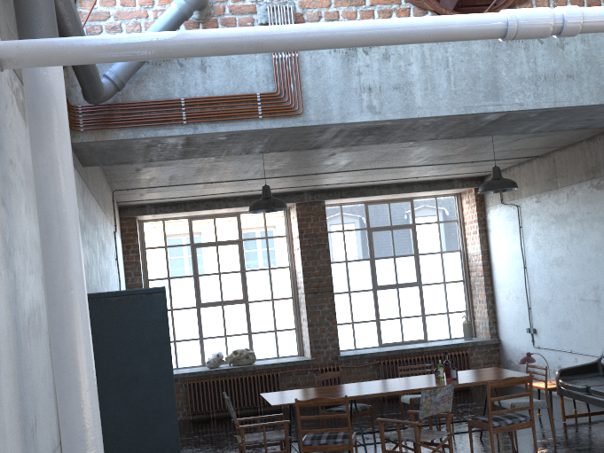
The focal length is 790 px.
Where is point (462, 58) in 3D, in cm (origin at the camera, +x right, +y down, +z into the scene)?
(126, -132, 635)

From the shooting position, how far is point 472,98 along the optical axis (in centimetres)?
634

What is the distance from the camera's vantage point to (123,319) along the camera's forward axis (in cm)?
518

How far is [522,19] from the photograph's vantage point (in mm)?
2946

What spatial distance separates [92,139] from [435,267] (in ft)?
35.8

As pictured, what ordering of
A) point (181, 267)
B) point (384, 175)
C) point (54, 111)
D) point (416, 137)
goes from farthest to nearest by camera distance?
point (181, 267) > point (384, 175) > point (416, 137) > point (54, 111)

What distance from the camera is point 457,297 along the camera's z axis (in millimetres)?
15769

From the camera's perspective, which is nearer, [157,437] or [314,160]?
[157,437]

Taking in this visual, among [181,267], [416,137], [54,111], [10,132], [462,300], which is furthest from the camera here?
[462,300]

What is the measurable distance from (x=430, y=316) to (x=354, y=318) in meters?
1.53

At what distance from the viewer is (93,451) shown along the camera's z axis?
2.78 meters

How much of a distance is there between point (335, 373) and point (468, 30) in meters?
8.31

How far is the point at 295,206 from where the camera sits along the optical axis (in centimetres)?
1455

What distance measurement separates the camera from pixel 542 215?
1304cm

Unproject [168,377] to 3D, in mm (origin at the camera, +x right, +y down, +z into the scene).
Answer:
(-899, 1013, 5202)

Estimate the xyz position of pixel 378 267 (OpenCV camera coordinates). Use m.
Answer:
(1.49, 0.80, 15.53)

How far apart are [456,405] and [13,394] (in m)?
11.0

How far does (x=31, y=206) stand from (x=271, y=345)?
38.3 feet

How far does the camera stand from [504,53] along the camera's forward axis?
642 cm

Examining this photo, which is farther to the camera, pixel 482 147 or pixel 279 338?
pixel 279 338

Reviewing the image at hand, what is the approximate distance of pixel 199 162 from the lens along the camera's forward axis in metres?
10.1

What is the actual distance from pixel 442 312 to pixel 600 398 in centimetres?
587

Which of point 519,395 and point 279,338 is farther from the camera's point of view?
point 279,338
